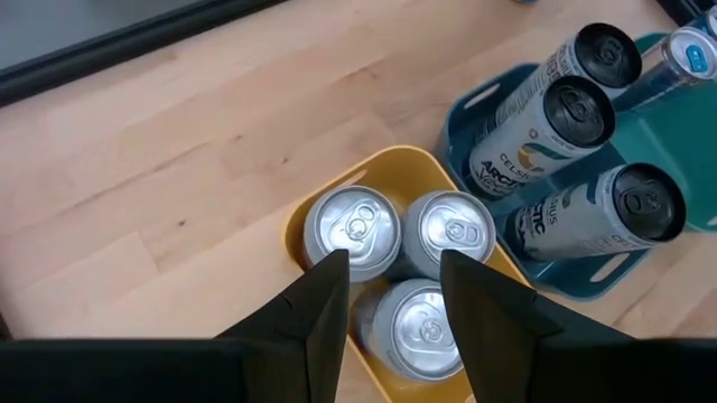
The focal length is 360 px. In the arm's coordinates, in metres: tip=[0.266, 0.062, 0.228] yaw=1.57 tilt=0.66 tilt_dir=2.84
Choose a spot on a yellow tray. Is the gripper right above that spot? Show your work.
Yellow tray: pixel (401, 171)
Where the gripper would land: (317, 294)
Offset right in the picture: about 0.065 m
Offset up in the picture: about 0.104 m
Picture right, in the arm's axes = (cos(yaw), sin(yaw)) = (cos(1.57), sin(1.57)) = (0.001, 1.000)
Picture up, in the arm's axes = (-sin(yaw), cos(yaw)) = (-1.000, 0.001)
Move = offset right * picture right + offset up * picture up = 0.065 * (0.001, 1.000) + 0.104 * (-1.000, 0.001) = (-0.104, 0.065) m
New position = tip + move = (0.266, 0.062) + (-0.104, 0.065) = (0.162, 0.127) m
Distance to move = sqrt((-0.104)^2 + 0.065^2) = 0.123 m
Lined up (within 0.02 m)? 0.123 >= 0.02, so no
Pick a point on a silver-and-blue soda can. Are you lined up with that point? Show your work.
Silver-and-blue soda can: pixel (680, 59)
Where the gripper would land: (317, 294)
Offset right in the picture: about 0.288 m
Offset up in the picture: about 0.190 m
Picture right, in the arm's axes = (cos(yaw), sin(yaw)) = (cos(1.57), sin(1.57)) = (0.001, 1.000)
Picture up, in the arm's axes = (-sin(yaw), cos(yaw)) = (-1.000, 0.001)
Move = offset right * picture right + offset up * picture up = 0.288 * (0.001, 1.000) + 0.190 * (-1.000, 0.001) = (-0.190, 0.288) m
New position = tip + move = (0.266, 0.062) + (-0.190, 0.288) = (0.076, 0.350) m
Distance to move = sqrt((-0.190)^2 + 0.288^2) = 0.345 m
Lined up (within 0.02 m)? 0.345 >= 0.02, so no
